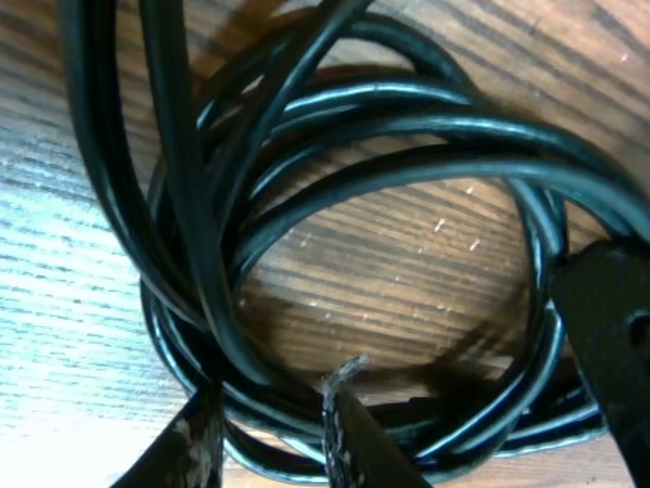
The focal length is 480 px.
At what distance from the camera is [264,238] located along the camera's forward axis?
0.091 meters

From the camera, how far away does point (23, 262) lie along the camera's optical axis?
0.087 m

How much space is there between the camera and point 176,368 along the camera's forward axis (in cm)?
10.3

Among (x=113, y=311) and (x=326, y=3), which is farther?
(x=113, y=311)

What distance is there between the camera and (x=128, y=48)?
0.233 feet

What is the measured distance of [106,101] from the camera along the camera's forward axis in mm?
67

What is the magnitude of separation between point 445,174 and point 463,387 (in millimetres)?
86

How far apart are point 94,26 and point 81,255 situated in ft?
0.146

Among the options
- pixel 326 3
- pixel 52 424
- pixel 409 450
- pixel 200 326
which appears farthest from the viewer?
pixel 409 450

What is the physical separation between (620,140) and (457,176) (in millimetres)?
44

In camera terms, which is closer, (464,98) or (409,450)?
(464,98)

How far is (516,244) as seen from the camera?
0.402 feet

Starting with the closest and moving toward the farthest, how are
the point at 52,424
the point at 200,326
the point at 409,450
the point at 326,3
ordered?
1. the point at 326,3
2. the point at 200,326
3. the point at 52,424
4. the point at 409,450

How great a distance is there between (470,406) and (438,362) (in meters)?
0.015

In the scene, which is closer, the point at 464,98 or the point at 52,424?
the point at 464,98

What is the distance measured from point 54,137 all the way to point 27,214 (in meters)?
0.016

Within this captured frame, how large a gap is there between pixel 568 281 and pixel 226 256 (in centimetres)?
7.0

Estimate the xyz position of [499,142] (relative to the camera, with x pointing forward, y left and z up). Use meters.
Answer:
(0.094, -0.033, 0.019)

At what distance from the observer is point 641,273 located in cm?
9.4

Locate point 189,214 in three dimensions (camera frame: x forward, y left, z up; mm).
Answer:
(76, 22, 5)

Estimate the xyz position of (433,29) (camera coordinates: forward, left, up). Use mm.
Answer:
(84, -18, 37)

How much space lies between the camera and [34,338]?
97 millimetres

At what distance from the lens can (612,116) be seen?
107 millimetres
